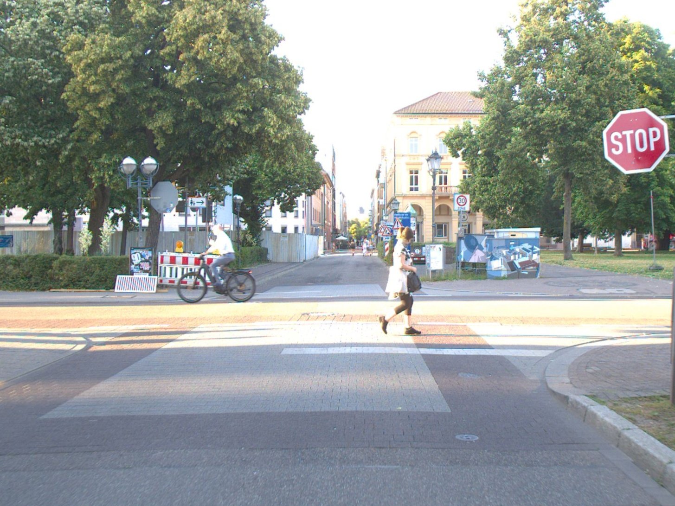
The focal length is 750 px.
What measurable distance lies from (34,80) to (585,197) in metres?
30.0

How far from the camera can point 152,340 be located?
1203 centimetres

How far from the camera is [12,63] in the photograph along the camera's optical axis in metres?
24.1

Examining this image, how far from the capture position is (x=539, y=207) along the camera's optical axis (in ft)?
220

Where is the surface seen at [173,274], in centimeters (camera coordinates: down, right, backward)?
(67, -524, -2429)

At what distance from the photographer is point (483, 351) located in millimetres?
10362

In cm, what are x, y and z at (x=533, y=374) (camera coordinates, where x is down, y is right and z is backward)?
(138, 232, -876)

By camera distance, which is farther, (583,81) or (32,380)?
(583,81)

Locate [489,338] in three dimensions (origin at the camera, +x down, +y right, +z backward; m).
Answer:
(1.27, 2.35, -11.47)

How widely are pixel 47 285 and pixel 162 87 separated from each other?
31.3 ft

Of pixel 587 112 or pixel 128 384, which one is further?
pixel 587 112

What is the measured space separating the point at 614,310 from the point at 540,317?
199 centimetres

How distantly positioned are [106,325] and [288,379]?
7008 mm

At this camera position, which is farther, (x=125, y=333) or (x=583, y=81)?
(x=583, y=81)

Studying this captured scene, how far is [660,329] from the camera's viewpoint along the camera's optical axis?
12604mm

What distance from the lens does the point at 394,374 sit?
8.50m

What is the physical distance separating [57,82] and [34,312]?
412 inches

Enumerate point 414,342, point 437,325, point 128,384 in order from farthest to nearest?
point 437,325 → point 414,342 → point 128,384

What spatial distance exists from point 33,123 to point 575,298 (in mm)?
18216

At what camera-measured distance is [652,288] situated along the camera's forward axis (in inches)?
830

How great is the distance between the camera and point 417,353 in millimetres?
10083

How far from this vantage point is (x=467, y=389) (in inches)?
309

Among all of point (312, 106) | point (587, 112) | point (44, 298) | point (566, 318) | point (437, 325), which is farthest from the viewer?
point (587, 112)
